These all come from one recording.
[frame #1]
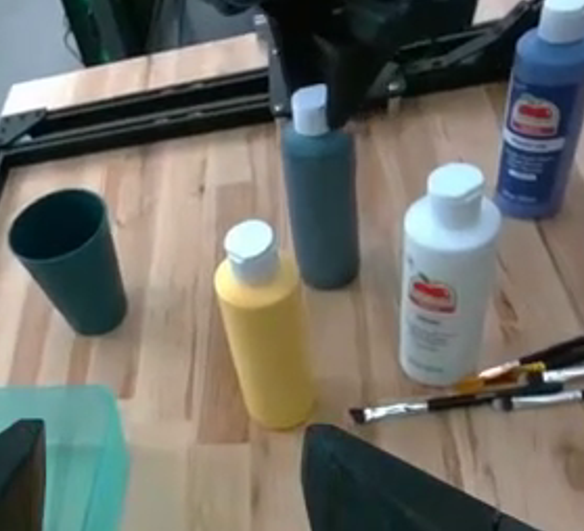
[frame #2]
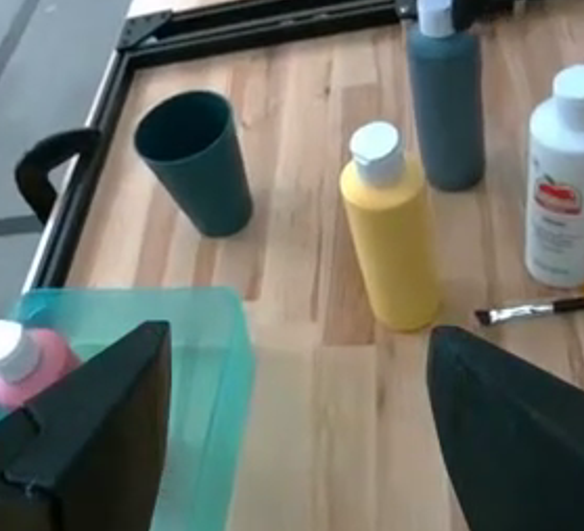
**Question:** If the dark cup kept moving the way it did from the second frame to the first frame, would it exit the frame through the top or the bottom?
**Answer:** the bottom

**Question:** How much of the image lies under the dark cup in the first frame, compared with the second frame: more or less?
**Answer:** less

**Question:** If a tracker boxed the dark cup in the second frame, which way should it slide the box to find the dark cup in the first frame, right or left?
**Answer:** left

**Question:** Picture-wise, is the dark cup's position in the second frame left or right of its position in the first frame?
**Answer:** right

